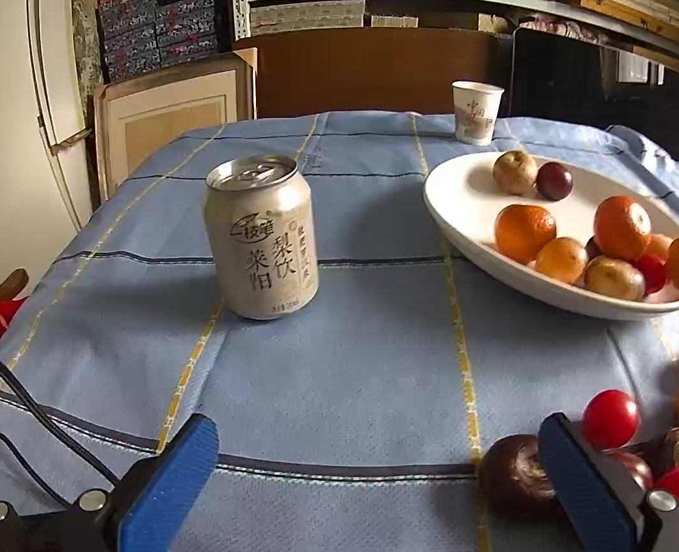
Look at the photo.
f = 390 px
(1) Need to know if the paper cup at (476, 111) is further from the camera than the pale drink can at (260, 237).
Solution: yep
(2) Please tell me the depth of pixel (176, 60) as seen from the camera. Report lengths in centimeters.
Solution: 125.1
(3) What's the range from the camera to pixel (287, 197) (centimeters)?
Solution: 20.8
